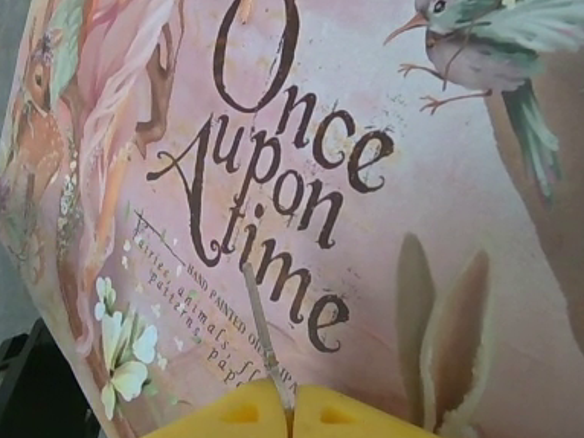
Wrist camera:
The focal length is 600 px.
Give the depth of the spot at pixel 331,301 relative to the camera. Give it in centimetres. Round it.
around 10 centimetres
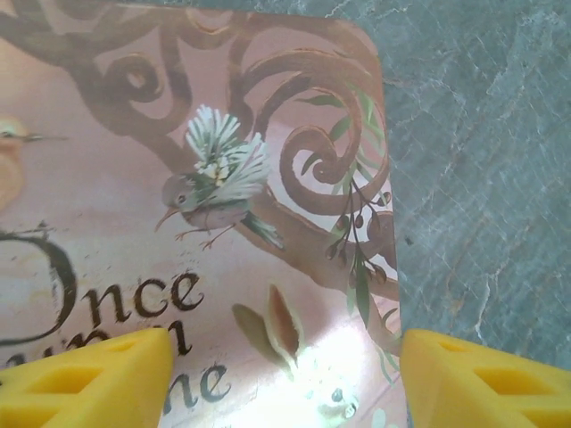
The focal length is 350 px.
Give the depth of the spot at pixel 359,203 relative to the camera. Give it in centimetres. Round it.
around 11 centimetres
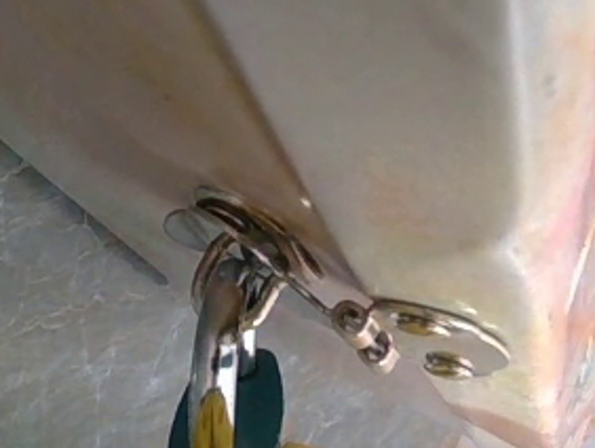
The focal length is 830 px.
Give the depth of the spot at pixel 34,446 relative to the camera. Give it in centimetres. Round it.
around 18 centimetres
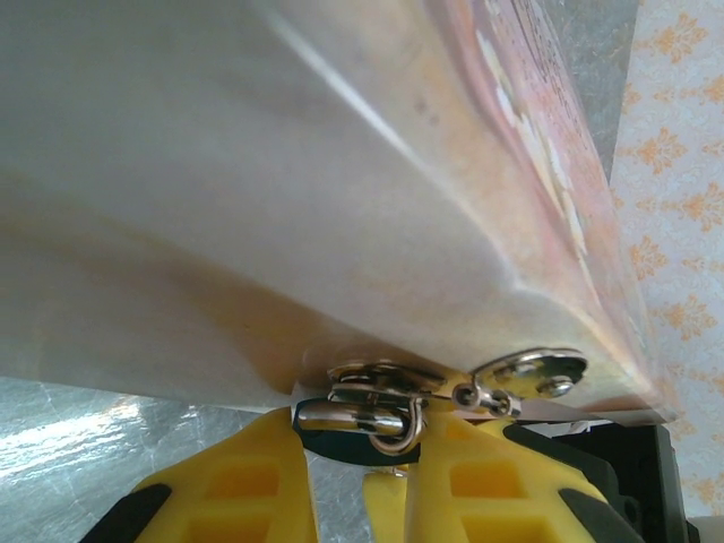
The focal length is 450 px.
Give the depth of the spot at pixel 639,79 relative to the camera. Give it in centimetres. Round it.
around 60 centimetres
